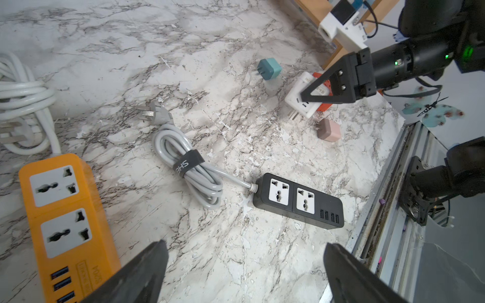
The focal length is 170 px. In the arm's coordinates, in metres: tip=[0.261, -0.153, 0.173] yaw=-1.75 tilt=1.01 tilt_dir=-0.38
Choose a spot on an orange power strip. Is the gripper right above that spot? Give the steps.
Orange power strip: at (78, 260)
Where the gripper would land: (208, 253)
Gap right in the image ≈ -0.130 m
Gap up in the image ≈ -0.006 m
Image right, in the arm's axes = (cos(yaw), sin(yaw)) = (cos(-1.75), sin(-1.75)) = (-0.178, -0.984)
Image up, in the arm's axes = (-sin(yaw), cos(yaw)) = (0.984, -0.178)
Move = gap right * image right + gap up * image up = -0.130 * (-0.178, -0.984) + (-0.006) * (0.984, -0.178) = (0.017, 0.129) m
Goal = tip + move = (0.261, -0.153) + (0.017, 0.129) = (0.278, -0.024) m
Length of the move = sqrt(0.017^2 + 0.129^2) = 0.130 m
Lined up (within 0.02 m)? 0.130 >= 0.02, so no
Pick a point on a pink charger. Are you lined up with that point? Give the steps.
Pink charger: at (329, 128)
Where the gripper would land: (208, 253)
Gap right in the image ≈ 0.241 m
Gap up in the image ≈ 0.231 m
Image right, in the arm's axes = (cos(yaw), sin(yaw)) = (cos(-1.75), sin(-1.75)) = (-0.178, -0.984)
Image up, in the arm's axes = (-sin(yaw), cos(yaw)) = (0.984, -0.178)
Move = gap right * image right + gap up * image up = 0.241 * (-0.178, -0.984) + 0.231 * (0.984, -0.178) = (0.184, -0.278) m
Goal = tip + move = (0.261, -0.153) + (0.184, -0.278) = (0.445, -0.431) m
Length of the move = sqrt(0.184^2 + (-0.278)^2) = 0.333 m
Lined up (within 0.02 m)? 0.333 >= 0.02, so no
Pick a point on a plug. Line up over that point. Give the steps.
Plug: at (155, 114)
Where the gripper would land: (208, 253)
Gap right in the image ≈ -0.100 m
Gap up in the image ≈ 0.170 m
Image right, in the arm's axes = (cos(yaw), sin(yaw)) = (cos(-1.75), sin(-1.75)) = (-0.178, -0.984)
Image up, in the arm's axes = (-sin(yaw), cos(yaw)) = (0.984, -0.178)
Move = gap right * image right + gap up * image up = -0.100 * (-0.178, -0.984) + 0.170 * (0.984, -0.178) = (0.185, 0.068) m
Goal = tip + move = (0.261, -0.153) + (0.185, 0.068) = (0.446, -0.085) m
Length of the move = sqrt(0.185^2 + 0.068^2) = 0.197 m
Lined up before moving (within 0.02 m)? 0.197 >= 0.02, so no
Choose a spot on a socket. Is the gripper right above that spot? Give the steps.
Socket: at (54, 185)
Where the gripper would land: (208, 253)
Gap right in the image ≈ -0.174 m
Gap up in the image ≈ 0.059 m
Image right, in the arm's axes = (cos(yaw), sin(yaw)) = (cos(-1.75), sin(-1.75)) = (-0.178, -0.984)
Image up, in the arm's axes = (-sin(yaw), cos(yaw)) = (0.984, -0.178)
Move = gap right * image right + gap up * image up = -0.174 * (-0.178, -0.984) + 0.059 * (0.984, -0.178) = (0.089, 0.161) m
Goal = tip + move = (0.261, -0.153) + (0.089, 0.161) = (0.350, 0.008) m
Length of the move = sqrt(0.089^2 + 0.161^2) = 0.184 m
Lined up (within 0.02 m)? 0.184 >= 0.02, so no
